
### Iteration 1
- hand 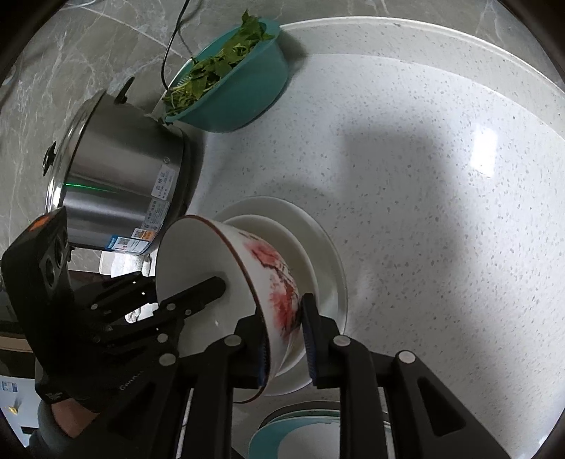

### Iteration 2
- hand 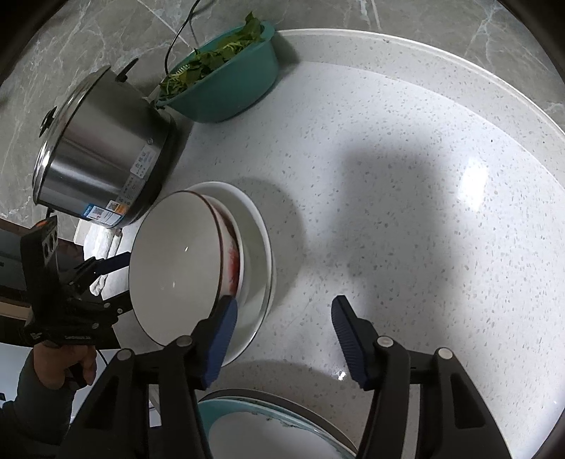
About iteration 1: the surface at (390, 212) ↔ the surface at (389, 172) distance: 3.8 centimetres
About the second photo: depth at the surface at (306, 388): 16.1 centimetres
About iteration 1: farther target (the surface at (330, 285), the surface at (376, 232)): The surface at (376, 232)
